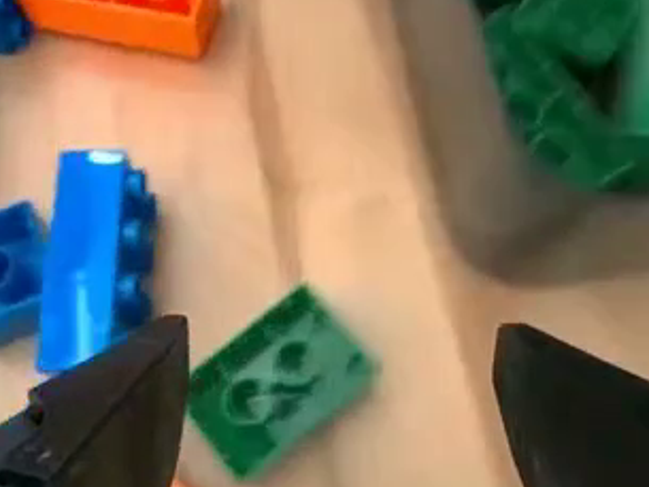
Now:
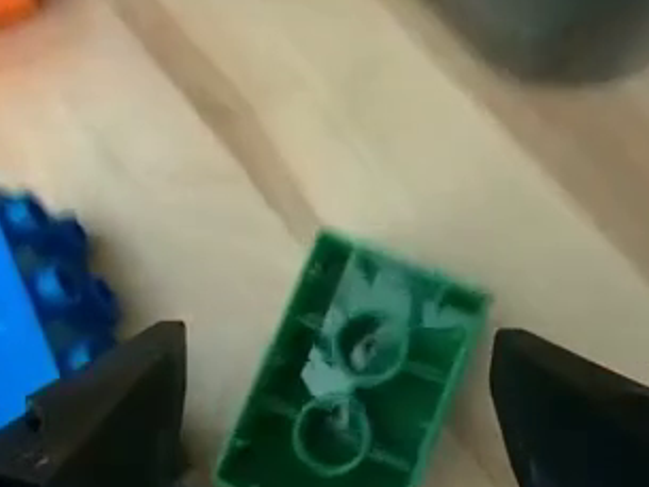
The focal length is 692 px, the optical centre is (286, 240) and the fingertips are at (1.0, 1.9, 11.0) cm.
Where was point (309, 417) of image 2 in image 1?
[240, 385]
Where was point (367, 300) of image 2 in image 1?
[309, 337]
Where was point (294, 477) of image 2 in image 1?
[215, 414]
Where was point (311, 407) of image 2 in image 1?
[245, 379]
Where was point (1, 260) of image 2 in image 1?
[112, 207]
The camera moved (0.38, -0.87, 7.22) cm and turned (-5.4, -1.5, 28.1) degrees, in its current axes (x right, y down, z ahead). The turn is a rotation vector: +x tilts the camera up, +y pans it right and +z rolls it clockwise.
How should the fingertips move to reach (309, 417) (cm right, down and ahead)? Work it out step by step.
In image 1: (240, 385)
Lens distortion: small
Without the rotation = (240, 385) rotated by (5.4, 1.5, -28.1) degrees = (315, 321)
Shift in y = 321 - 417 = -96 px
Pixels from centre = 321 - 240 = 81 px
Depth = (focal length · move down - pixels from centre · move ahead) / shift = (692 · (-0.87) - 81 · 7.22) / (-96) = (-602.04 - 584.82) / (-96) = -1186.86 / (-96) = 12.4 cm
Right of the camera = (x - centre x) · depth / focal length = (309 - 286) · 12.4 / 692 = 0.4 cm
Down from the camera = (y - centre y) · depth / focal length = (417 - 240) · 12.4 / 692 = 3.2 cm
From the fingertips = (right, down, depth) - fingertips = (0.4, 3.2, 12.4) - (1.0, 1.9, 11.0) = (-0.6, 1.3, 1.4) cm
If I closed now, would that point be between the fingertips? maybe
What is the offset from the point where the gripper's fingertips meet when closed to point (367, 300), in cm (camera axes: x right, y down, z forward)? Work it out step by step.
In image 1: (309, 337)
Lens distortion: small
Without the rotation = (309, 337) rotated by (5.4, 1.5, -28.1) degrees = (353, 247)
Shift in y = 247 - 300 = -53 px
Pixels from centre = 247 - 240 = 7 px
Depth = (focal length · move down - pixels from centre · move ahead) / shift = (692 · (-0.87) - 7 · 7.22) / (-53) = (-602.04 - 50.54) / (-53) = -652.58 / (-53) = 12.3 cm
Right of the camera = (x - centre x) · depth / focal length = (367 - 286) · 12.3 / 692 = 1.4 cm
Down from the camera = (y - centre y) · depth / focal length = (300 - 240) · 12.3 / 692 = 1.1 cm
From the fingertips = (right, down, depth) - fingertips = (1.4, 1.1, 12.3) - (1.0, 1.9, 11.0) = (0.4, -0.8, 1.3) cm
If I closed now, would that point be between the fingertips? no
